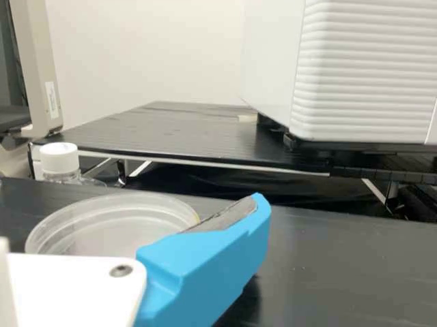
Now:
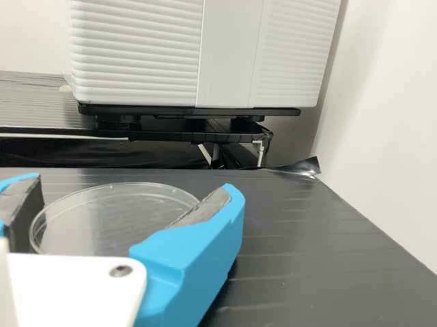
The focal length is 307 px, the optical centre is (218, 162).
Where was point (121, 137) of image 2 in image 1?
[322, 172]
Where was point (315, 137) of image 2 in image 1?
out of view
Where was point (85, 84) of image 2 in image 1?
[310, 122]
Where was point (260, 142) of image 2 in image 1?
out of view
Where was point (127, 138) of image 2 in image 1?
[328, 174]
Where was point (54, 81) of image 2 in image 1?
[229, 112]
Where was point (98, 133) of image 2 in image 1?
[299, 167]
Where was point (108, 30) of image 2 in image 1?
[343, 67]
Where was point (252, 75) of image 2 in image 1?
out of view
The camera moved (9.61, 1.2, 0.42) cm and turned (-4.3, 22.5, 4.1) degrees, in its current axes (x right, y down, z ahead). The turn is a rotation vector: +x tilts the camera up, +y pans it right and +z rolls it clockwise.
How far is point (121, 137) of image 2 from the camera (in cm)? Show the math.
In image 1: (322, 172)
Lens distortion: small
With the camera's turn undone = (322, 172) rotated by (4.3, -22.5, -4.1) degrees = (197, 146)
Shift in x = 197 - 121 = 76 px
Pixels from centre = 197 - 218 = -21 px
Depth = (focal length * move right - pixels from centre * move ahead) / shift = (307 * 9.61 - (-21) * 0.42) / 76 = (2950.27 - (-8.82)) / 76 = 2959.09 / 76 = 38.9 cm
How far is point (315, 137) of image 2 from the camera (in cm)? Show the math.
In image 1: out of view, so can't triangulate
Depth by eye ≈ 49.6 cm
